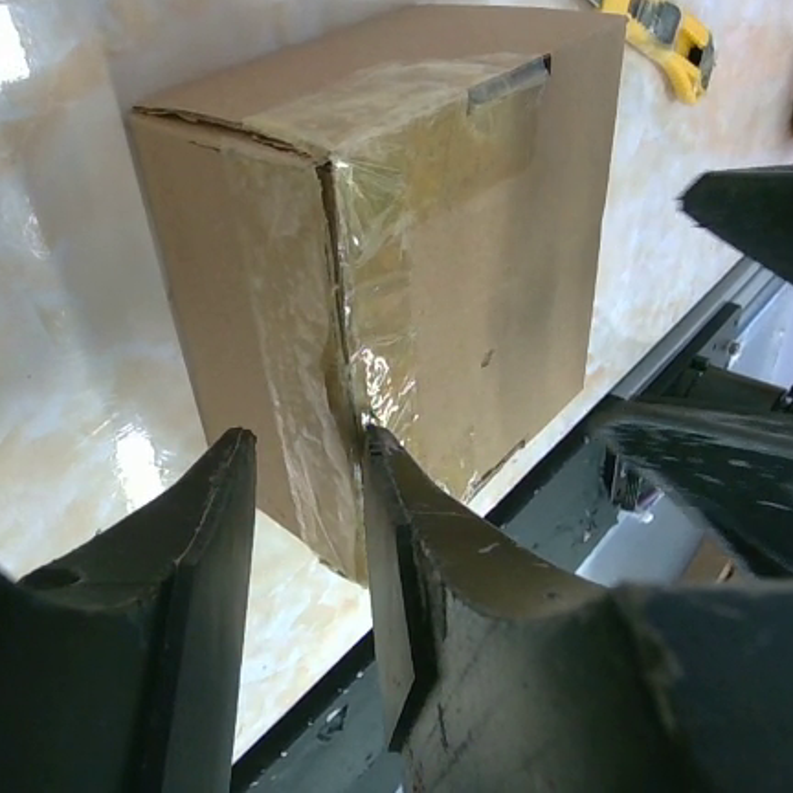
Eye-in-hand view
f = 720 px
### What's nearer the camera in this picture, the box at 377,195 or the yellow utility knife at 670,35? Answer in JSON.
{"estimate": "box"}

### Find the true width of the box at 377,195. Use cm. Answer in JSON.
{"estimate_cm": 11.4}

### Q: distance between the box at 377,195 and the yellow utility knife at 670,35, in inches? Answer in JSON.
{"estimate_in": 9.7}

